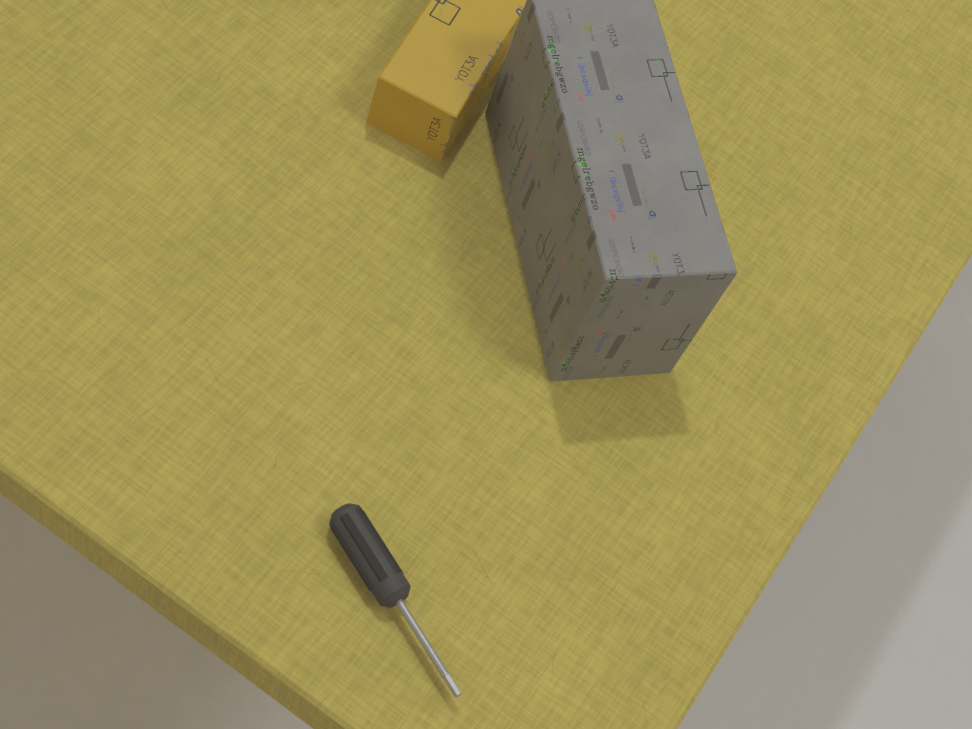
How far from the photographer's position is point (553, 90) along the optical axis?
0.776 metres

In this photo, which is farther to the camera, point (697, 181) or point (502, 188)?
point (502, 188)

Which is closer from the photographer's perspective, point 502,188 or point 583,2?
point 583,2

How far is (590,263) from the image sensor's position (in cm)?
74.4

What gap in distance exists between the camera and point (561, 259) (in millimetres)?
781

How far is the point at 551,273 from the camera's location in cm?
79.5

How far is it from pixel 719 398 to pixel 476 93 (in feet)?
0.662

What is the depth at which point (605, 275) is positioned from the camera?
72.9cm

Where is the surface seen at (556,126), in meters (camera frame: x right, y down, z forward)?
(0.033, -0.111, 0.775)

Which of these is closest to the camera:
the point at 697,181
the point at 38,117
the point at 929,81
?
the point at 697,181

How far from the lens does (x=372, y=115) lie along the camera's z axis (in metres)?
0.853

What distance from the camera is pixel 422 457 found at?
0.774 m

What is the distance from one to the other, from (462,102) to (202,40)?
0.474ft

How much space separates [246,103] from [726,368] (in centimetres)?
28.0

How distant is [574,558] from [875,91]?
1.186 feet

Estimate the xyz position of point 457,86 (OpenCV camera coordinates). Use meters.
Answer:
(-0.014, -0.140, 0.836)

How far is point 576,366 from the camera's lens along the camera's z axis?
800 millimetres

